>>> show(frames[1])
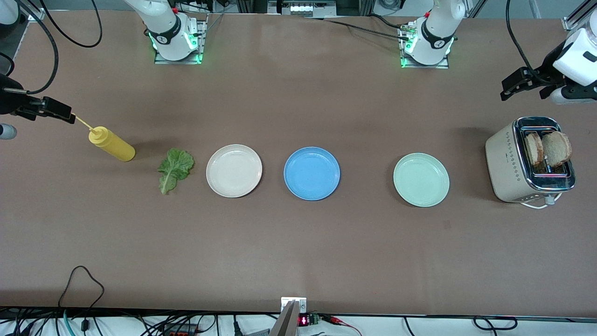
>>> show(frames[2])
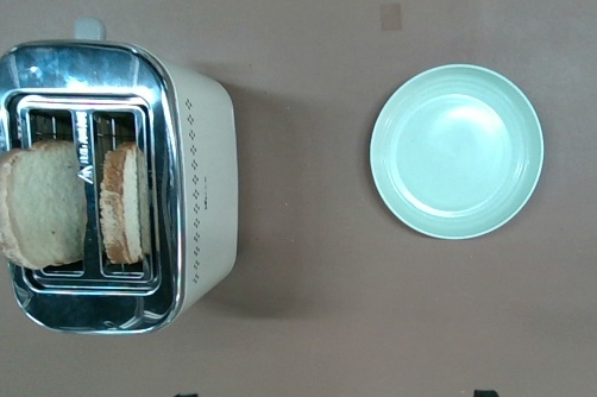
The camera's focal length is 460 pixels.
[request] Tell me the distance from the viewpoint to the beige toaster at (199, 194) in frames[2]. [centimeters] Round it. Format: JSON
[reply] {"answer_cm": 42}
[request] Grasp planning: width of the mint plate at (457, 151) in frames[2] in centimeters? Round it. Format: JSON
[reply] {"answer_cm": 20}
